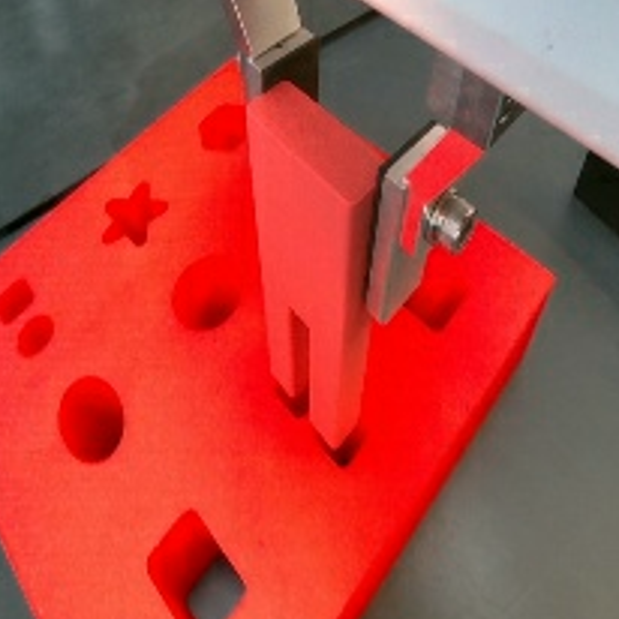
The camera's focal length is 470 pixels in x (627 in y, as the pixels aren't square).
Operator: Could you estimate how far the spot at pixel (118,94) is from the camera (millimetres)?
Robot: About 352 millimetres
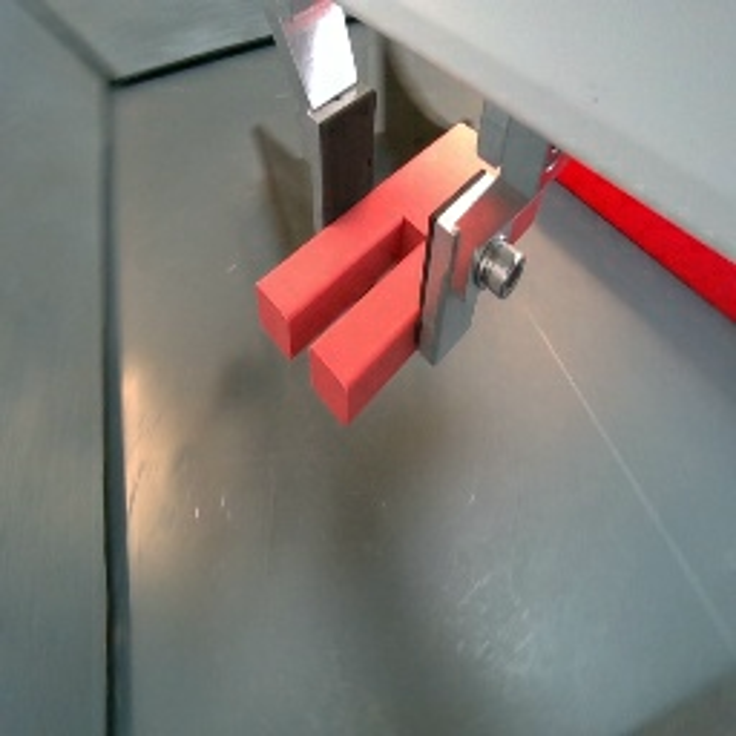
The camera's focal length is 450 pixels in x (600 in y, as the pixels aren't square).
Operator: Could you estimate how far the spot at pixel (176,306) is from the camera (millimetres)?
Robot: About 296 millimetres
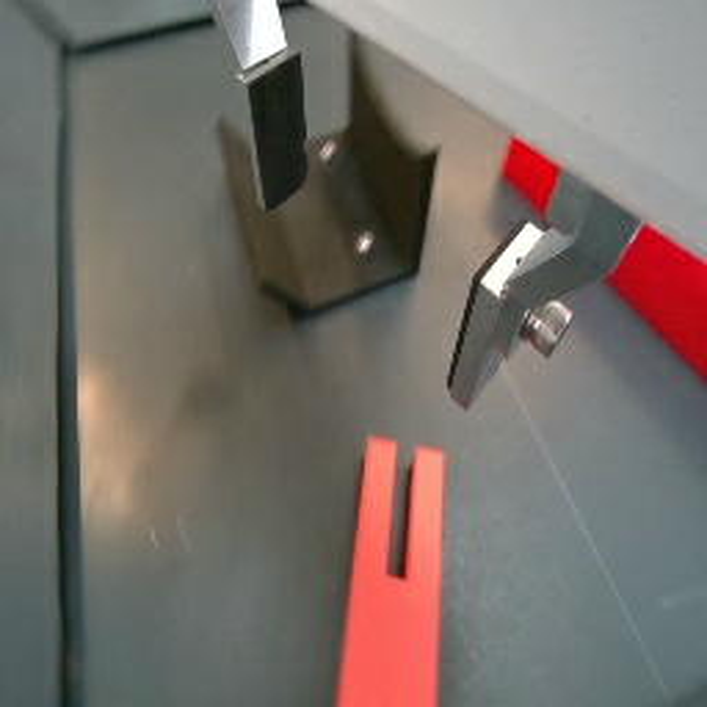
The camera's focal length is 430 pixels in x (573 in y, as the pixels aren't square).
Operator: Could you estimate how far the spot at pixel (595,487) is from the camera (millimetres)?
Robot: About 229 millimetres
